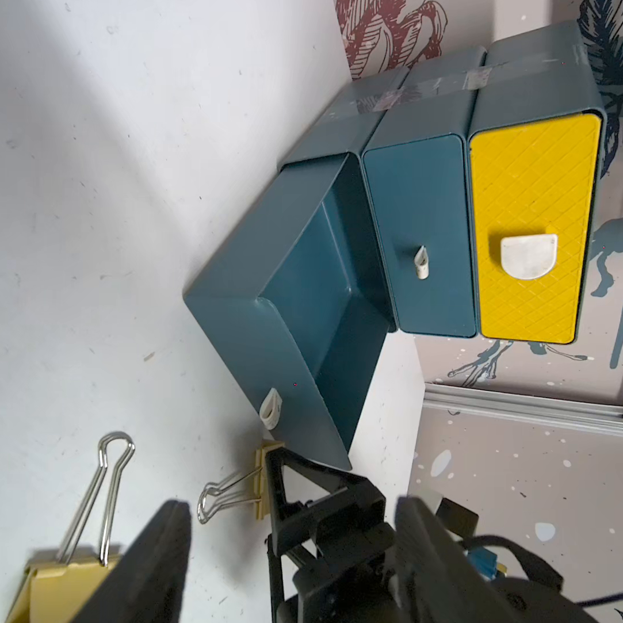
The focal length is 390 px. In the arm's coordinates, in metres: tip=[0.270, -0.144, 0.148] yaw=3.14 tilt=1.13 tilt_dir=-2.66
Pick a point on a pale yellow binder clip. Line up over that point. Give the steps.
Pale yellow binder clip: pixel (61, 583)
Where the gripper would land: (1, 418)
Gap right in the picture ≈ 0.017 m
Gap up in the picture ≈ -0.074 m
Picture right, in the arm's axes = (cos(yaw), sin(yaw)) = (cos(3.14), sin(3.14)) = (-1.000, 0.002)
Picture up, in the arm's axes = (-sin(yaw), cos(yaw)) = (-0.002, -1.000)
Move = gap right × picture right + gap up × picture up = 0.017 × (-1.000, 0.002) + (-0.074) × (-0.002, -1.000) = (-0.017, 0.074) m
New position = tip + move = (0.270, -0.144) + (-0.017, 0.074) = (0.253, -0.070) m
Distance to move = √((-0.017)² + 0.074²) = 0.076 m
Lined up before the move (within 0.02 m)? 0.076 ≥ 0.02, so no
